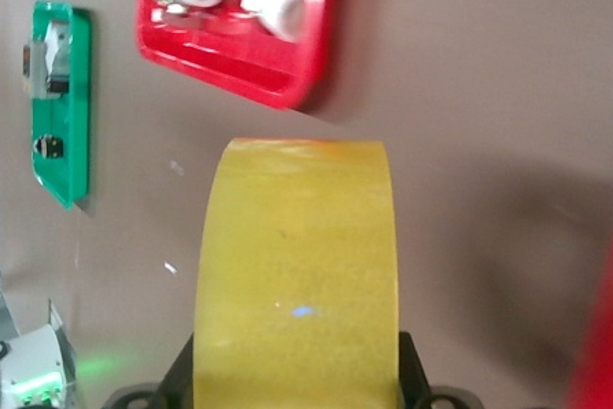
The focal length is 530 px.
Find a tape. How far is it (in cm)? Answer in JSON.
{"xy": [296, 319], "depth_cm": 12.4}
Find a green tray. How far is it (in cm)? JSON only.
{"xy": [73, 172], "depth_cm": 85.5}
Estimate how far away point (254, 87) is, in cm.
43.0
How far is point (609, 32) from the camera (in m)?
0.251
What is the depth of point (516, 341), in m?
0.298
